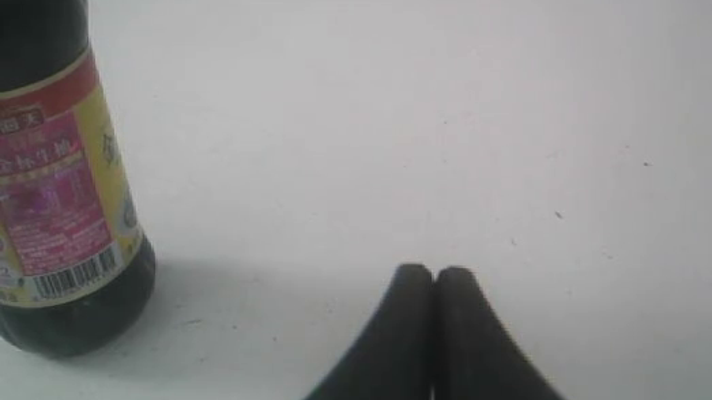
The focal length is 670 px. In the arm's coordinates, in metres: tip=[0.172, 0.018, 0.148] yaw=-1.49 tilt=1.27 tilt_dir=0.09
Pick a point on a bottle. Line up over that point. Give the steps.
Bottle: pixel (55, 181)
Going straight down, the gripper lands: below the picture
Offset right in the picture: about -0.128 m
Offset up in the picture: about 0.100 m
Picture right, in the arm's axes = (cos(yaw), sin(yaw)) = (cos(-1.49), sin(-1.49)) = (0.081, -0.997)
Picture up, in the arm's axes = (-sin(yaw), cos(yaw)) = (0.997, 0.081)
Move = offset right * picture right + offset up * picture up = -0.128 * (0.081, -0.997) + 0.100 * (0.997, 0.081) = (0.089, 0.136) m
Target = tip + move = (0.172, 0.018) + (0.089, 0.136) = (0.261, 0.154) m
Length of the move = sqrt(0.089^2 + 0.136^2) = 0.163 m
Lined up already (within 0.02 m)? 0.163 >= 0.02, so no
